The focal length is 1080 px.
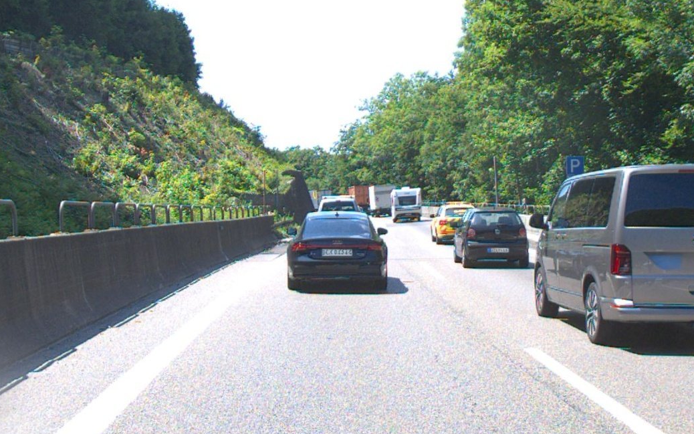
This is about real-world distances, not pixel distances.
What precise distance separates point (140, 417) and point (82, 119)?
180ft

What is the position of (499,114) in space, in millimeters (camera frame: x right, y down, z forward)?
(9745, -6200, 69012)

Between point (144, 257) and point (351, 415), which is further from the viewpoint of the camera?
point (144, 257)

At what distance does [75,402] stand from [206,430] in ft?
5.36

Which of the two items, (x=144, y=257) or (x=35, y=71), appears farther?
(x=35, y=71)

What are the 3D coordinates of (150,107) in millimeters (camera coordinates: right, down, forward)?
(-13582, -7245, 74231)

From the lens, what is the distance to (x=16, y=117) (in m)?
54.9

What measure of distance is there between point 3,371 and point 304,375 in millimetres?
2755

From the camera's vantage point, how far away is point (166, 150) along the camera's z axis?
222ft

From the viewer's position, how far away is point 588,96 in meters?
48.6

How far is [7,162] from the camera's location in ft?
151

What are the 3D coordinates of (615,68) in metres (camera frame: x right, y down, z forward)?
(10.46, -5.52, 42.39)

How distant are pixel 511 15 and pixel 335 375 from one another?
4248 cm

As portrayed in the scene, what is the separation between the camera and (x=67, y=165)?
5199cm

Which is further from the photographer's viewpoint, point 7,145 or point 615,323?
point 7,145

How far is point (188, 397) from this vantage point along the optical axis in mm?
8714

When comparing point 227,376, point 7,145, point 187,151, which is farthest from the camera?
point 187,151

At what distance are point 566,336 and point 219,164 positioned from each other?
63.1 metres

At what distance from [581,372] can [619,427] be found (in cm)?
270

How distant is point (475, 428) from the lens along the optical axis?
760 centimetres

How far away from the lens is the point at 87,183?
5035cm

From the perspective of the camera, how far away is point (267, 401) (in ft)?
28.4

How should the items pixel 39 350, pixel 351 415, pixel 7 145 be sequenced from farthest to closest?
pixel 7 145
pixel 39 350
pixel 351 415
